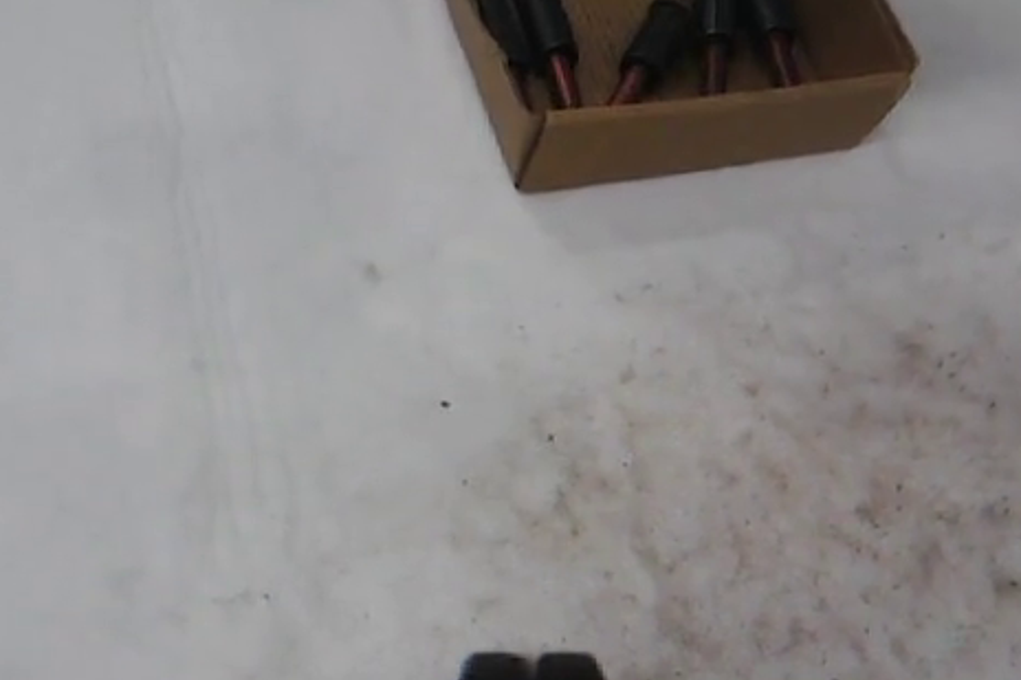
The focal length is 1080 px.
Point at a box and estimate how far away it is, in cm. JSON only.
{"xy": [707, 139], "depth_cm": 40.4}
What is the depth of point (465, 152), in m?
0.403
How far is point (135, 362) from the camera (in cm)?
34.0
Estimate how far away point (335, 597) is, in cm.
32.0
